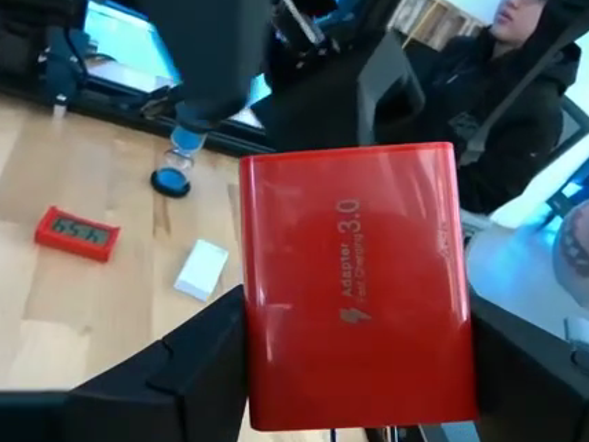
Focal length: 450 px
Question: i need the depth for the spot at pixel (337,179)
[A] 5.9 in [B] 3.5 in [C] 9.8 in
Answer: B

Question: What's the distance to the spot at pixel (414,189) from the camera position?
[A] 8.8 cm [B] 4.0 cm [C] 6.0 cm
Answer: A

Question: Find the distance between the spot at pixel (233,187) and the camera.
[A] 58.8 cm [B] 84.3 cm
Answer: A

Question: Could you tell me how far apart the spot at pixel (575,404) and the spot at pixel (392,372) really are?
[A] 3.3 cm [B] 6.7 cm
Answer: A

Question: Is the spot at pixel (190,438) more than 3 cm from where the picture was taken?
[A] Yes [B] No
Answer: A

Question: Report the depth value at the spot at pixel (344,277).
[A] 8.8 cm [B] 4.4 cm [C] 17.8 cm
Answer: A

